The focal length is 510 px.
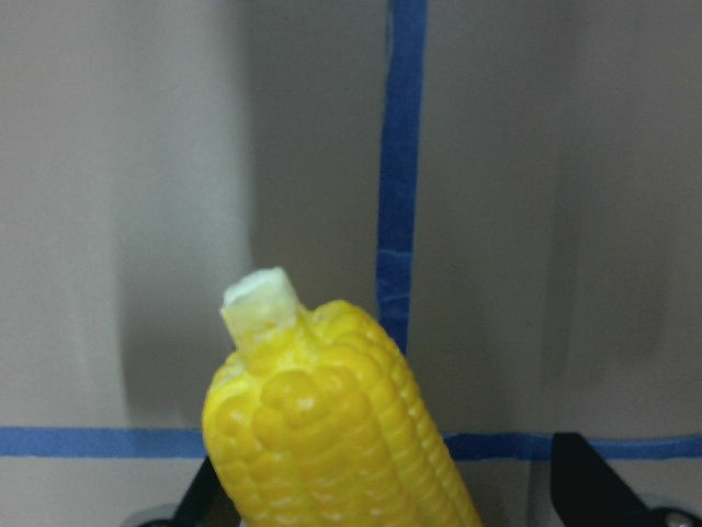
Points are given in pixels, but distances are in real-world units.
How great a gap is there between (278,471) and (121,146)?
0.301 feet

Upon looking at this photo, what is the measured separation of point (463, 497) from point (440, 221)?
71mm

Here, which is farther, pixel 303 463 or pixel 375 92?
pixel 375 92

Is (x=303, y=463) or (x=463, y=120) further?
(x=463, y=120)

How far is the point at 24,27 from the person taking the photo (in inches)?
4.98

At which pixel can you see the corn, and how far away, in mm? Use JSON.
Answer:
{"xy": [329, 439], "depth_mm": 102}

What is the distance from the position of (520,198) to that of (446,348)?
0.158ft

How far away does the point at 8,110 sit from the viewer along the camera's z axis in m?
0.131

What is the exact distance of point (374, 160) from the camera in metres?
0.138

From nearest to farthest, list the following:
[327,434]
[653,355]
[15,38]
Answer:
1. [327,434]
2. [15,38]
3. [653,355]

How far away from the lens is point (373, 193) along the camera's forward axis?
0.140 metres

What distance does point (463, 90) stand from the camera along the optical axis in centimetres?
13.4

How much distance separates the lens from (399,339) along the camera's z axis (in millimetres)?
150

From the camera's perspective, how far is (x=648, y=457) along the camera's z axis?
162 millimetres

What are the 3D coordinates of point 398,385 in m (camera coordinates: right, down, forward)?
(0.010, 0.026, 0.112)

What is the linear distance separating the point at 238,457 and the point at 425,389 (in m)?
0.068

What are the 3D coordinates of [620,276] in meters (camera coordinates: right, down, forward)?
(0.078, 0.003, 0.148)

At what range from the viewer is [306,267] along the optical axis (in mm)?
144
